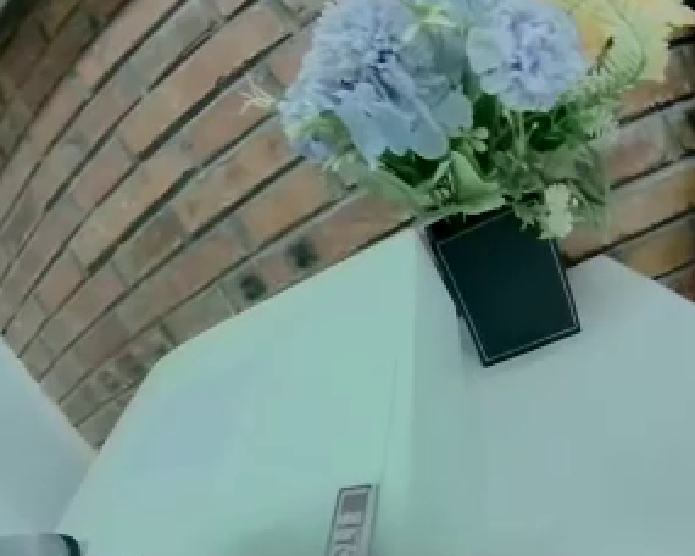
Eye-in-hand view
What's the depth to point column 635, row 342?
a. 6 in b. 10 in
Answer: b
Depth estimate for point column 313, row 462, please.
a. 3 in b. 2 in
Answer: a
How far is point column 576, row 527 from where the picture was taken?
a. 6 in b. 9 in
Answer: a
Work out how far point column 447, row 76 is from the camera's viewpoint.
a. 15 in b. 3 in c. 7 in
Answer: c
